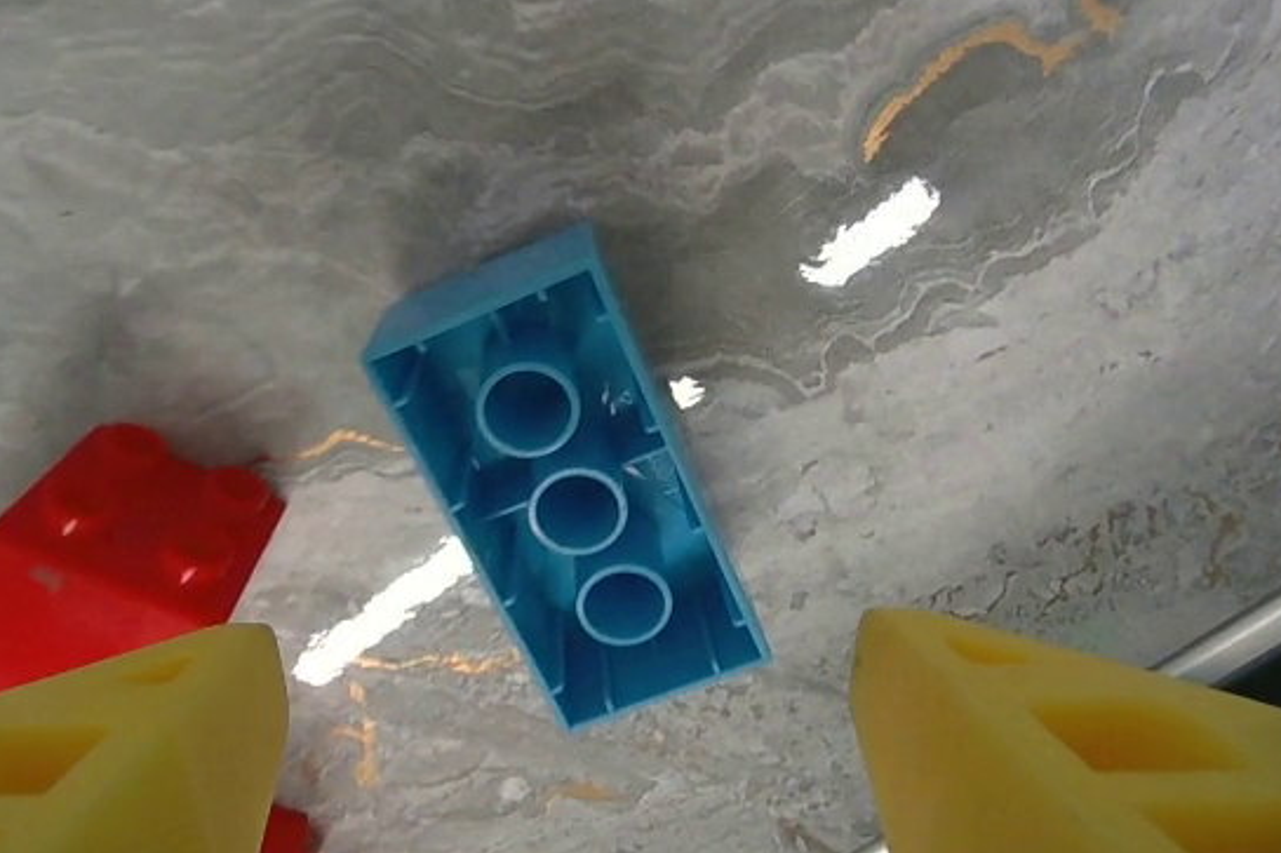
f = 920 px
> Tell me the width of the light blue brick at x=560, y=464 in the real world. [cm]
Approximately 3.2 centimetres
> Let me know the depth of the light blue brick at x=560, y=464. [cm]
Approximately 12.0 centimetres
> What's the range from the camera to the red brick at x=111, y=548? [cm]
Approximately 12.0 centimetres
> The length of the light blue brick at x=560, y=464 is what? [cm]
Approximately 6.6 centimetres
